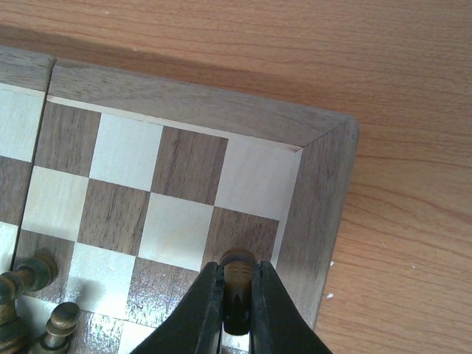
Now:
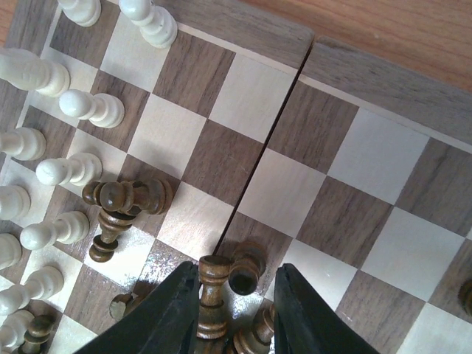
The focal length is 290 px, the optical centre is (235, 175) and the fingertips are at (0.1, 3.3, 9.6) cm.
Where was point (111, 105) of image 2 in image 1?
out of view
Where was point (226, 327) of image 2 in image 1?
[18, 342]
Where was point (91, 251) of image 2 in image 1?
out of view
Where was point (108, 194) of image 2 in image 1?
out of view
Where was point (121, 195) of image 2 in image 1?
out of view
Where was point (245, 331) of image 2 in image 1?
[35, 341]
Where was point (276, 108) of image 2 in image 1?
[34, 128]
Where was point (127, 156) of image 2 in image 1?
out of view
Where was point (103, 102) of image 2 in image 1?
out of view
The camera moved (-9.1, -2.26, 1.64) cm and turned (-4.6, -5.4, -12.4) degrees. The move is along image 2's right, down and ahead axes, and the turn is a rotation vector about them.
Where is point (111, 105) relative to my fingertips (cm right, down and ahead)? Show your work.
In image 1: out of view, so can't triangulate
Depth by eye: about 12.8 cm
Right of the camera = (x - centre x) * depth / focal length = (111 - 235) * 12.8 / 290 = -5.5 cm
Down from the camera = (y - centre y) * depth / focal length = (105 - 175) * 12.8 / 290 = -3.1 cm
From the fingertips = (right, down, depth) - fingertips = (-5.5, -3.1, 12.8) - (0.1, 3.3, 9.6) = (-5.6, -6.4, 3.2) cm
Between the fingers? no
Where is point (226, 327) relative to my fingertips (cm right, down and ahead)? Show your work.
In image 1: (18, 342)
Lens distortion: small
With the camera's turn undone = (18, 342) rotated by (4.6, 5.4, 12.4) degrees = (39, 261)
Shift in x = 39 - 226 = -187 px
Pixels from centre = 39 - 235 = -196 px
Depth = (focal length * move right - pixels from centre * move ahead) / shift = (290 * (-9.1) - (-196) * 1.64) / (-187) = (-2639 - (-321.44)) / (-187) = -2317.56 / (-187) = 12.4 cm
Right of the camera = (x - centre x) * depth / focal length = (226 - 235) * 12.4 / 290 = -0.4 cm
Down from the camera = (y - centre y) * depth / focal length = (327 - 175) * 12.4 / 290 = 6.5 cm
From the fingertips = (right, down, depth) - fingertips = (-0.4, 6.5, 12.4) - (0.1, 3.3, 9.6) = (-0.5, 3.2, 2.8) cm
Between the fingers? no
